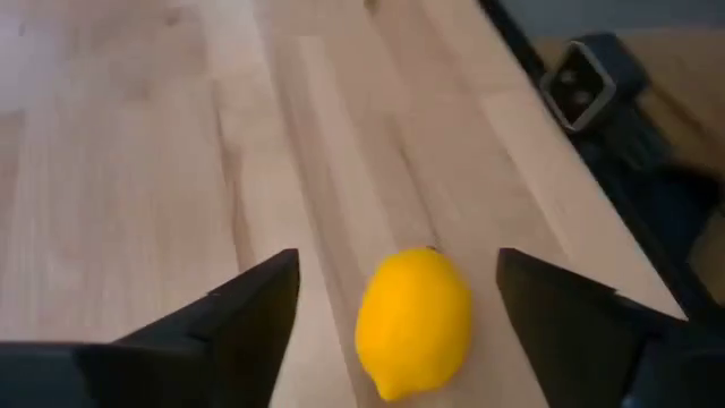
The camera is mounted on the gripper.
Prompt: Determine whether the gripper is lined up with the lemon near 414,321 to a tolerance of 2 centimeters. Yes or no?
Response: no

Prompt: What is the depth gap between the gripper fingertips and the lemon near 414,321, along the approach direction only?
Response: around 1.3 inches

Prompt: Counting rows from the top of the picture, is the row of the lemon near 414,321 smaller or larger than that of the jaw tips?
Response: larger

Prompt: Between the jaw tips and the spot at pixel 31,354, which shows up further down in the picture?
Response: the spot at pixel 31,354

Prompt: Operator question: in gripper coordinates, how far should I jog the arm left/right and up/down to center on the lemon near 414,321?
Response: right by 0.4 inches, down by 1.7 inches

